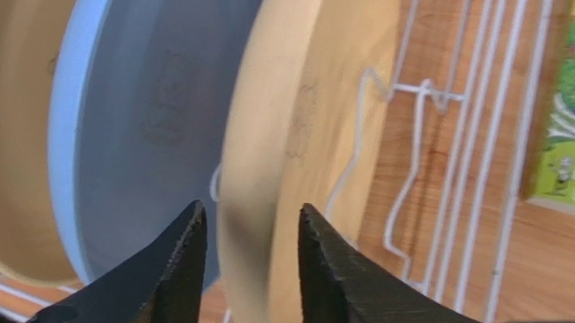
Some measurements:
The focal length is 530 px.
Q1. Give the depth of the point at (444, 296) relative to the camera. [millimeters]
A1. About 317 millimeters

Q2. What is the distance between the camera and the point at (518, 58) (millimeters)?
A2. About 337 millimeters

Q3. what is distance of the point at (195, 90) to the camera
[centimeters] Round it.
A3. About 23 centimeters

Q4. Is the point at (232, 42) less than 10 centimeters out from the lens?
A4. No

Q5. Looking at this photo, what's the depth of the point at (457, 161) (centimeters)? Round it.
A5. About 33 centimeters

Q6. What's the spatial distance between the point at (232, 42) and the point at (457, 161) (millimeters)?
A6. About 163 millimeters

